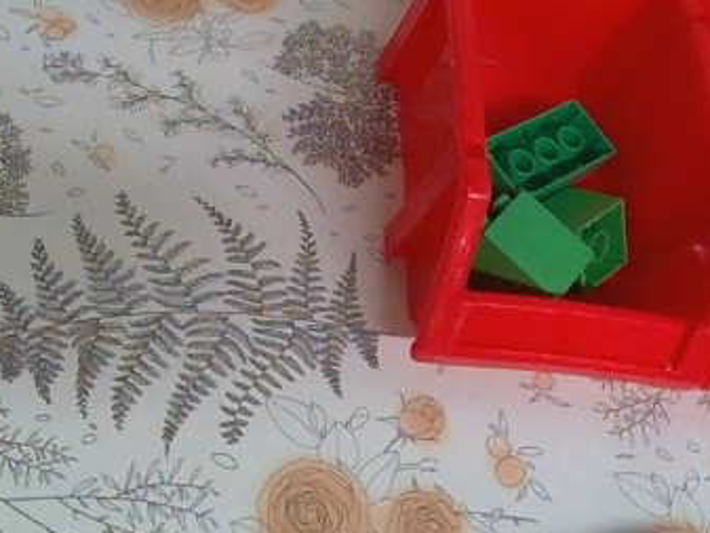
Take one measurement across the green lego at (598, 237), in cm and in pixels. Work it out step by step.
True size ≈ 3.8 cm
Edge pixels: (576, 188), (614, 270)
Size in the image = √((614 − 576)² + (270 − 188)²) = 90 px
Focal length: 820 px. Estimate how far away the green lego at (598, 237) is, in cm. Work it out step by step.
Distance = focal length × true size ÷ size in the image = 820 × 3.8 ÷ 90 = 34.6 cm
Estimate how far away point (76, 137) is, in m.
0.329
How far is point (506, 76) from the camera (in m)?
0.404
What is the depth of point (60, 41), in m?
0.348
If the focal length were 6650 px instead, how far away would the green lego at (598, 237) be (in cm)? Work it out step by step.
Distance = focal length × true size ÷ size in the image = 6650 × 3.8 ÷ 90 = 280.8 cm
